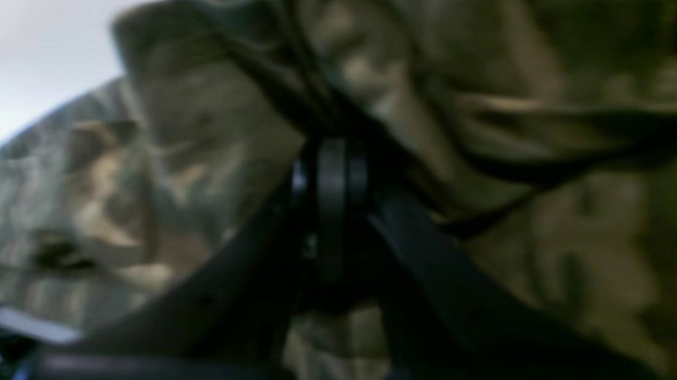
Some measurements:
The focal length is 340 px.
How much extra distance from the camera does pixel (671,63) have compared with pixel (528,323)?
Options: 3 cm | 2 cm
3 cm

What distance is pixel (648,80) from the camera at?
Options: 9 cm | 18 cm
9 cm

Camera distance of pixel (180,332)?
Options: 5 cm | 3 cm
5 cm

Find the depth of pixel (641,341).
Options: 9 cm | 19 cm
9 cm

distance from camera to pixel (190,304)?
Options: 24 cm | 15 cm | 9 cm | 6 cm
6 cm

